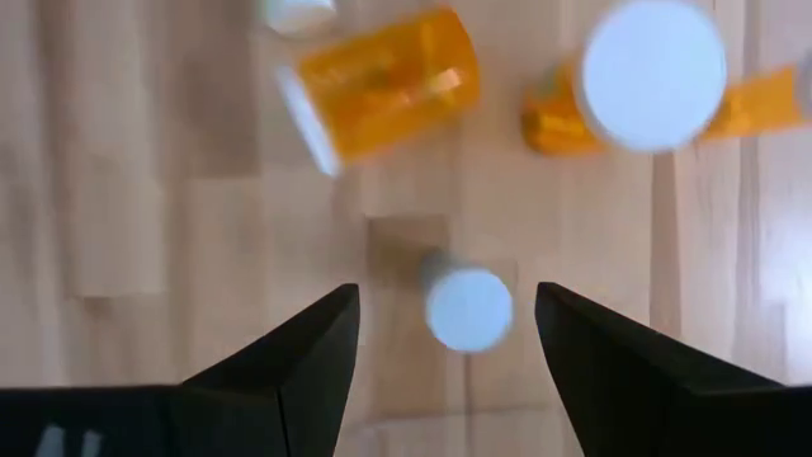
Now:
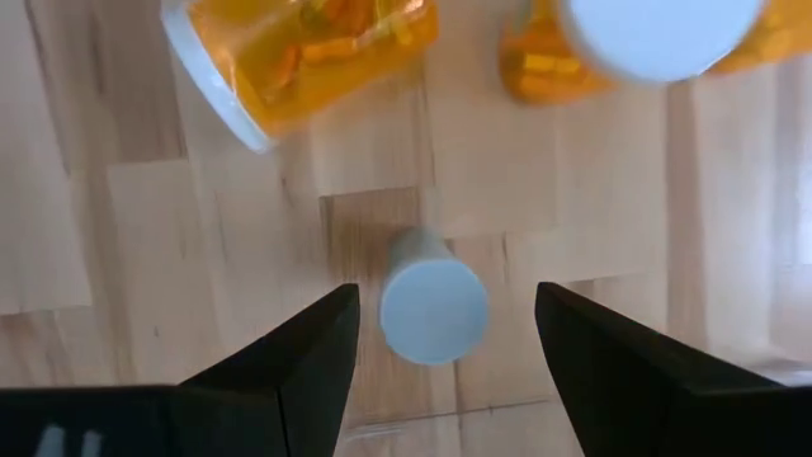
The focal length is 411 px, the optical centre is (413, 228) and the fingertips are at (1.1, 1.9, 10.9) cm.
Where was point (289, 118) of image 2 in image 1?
[356, 151]
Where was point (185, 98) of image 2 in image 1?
[265, 131]
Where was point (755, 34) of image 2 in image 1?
[722, 116]
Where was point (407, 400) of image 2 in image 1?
[424, 398]
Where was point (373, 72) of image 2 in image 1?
[420, 125]
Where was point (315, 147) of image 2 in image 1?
[363, 179]
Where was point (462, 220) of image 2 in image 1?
[482, 244]
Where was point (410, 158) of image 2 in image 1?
[443, 191]
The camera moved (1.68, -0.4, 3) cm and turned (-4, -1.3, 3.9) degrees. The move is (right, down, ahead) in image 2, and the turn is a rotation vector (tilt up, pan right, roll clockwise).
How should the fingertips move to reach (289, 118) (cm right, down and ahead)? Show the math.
In image 1: (356, 151)
Lens distortion: small
Corrected for the turn = (356, 151) rotated by (4, 1.3, -3.9) degrees = (359, 125)
Parallax in x = 359 - 289 = 70 px
Pixels from centre = 359 - 413 = -54 px
Depth = (focal length * move right - pixels from centre * move ahead) / parallax = (411 * 1.68 - (-54) * 3) / 70 = (690.48 - (-162)) / 70 = 852.48 / 70 = 12.2 cm
Right of the camera = (x - centre x) * depth / focal length = (289 - 413) * 12.2 / 411 = -3.7 cm
Down from the camera = (y - centre y) * depth / focal length = (118 - 228) * 12.2 / 411 = -3.3 cm
Offset = (right, down, depth) - fingertips = (-3.7, -3.3, 12.2) - (1.1, 1.9, 10.9) = (-4.8, -5.2, 1.3) cm
Is that point where the fingertips would close? no
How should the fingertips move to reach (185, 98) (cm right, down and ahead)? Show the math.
In image 1: (265, 131)
Lens distortion: small
Corrected for the turn = (265, 131) rotated by (4, 1.3, -3.9) degrees = (266, 111)
Parallax in x = 266 - 185 = 81 px
Pixels from centre = 266 - 413 = -147 px
Depth = (focal length * move right - pixels from centre * move ahead) / parallax = (411 * 1.68 - (-147) * 3) / 81 = (690.48 - (-441)) / 81 = 1131.48 / 81 = 14.0 cm
Right of the camera ~ -7.9 cm
Down from the camera ~ -4.5 cm
Offset = (right, down, depth) - fingertips = (-7.9, -4.5, 14.0) - (1.1, 1.9, 10.9) = (-9.0, -6.4, 3.1) cm
Is that point where the fingertips would close? no
